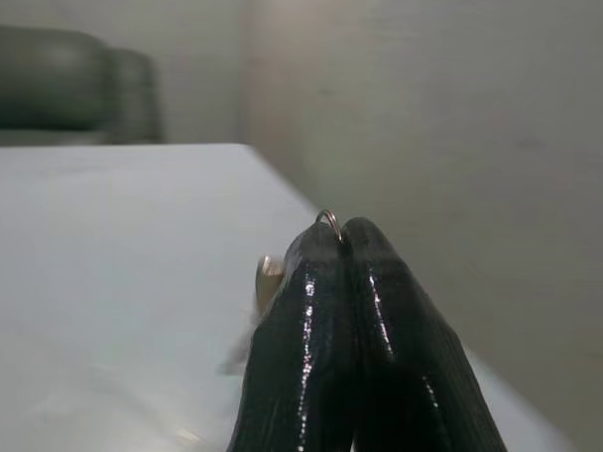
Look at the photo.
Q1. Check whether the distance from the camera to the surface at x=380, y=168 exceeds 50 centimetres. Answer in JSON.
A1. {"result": true}

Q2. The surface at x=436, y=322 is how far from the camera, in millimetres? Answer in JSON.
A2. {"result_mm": 66}

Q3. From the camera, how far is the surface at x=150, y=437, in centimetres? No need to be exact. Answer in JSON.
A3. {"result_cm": 21}

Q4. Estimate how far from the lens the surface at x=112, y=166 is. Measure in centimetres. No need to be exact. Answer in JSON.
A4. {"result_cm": 78}

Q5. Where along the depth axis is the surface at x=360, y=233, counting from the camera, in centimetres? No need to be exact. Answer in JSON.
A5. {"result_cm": 9}

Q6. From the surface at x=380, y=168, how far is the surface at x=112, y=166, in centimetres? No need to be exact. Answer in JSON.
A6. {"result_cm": 53}

